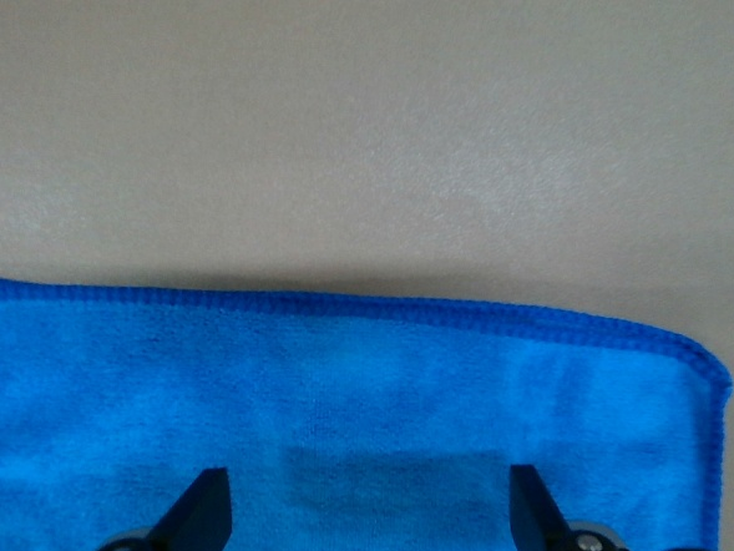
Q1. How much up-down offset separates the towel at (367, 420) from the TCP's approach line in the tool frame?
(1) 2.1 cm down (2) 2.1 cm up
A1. 2

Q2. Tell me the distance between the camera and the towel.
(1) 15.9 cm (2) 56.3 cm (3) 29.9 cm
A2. 1

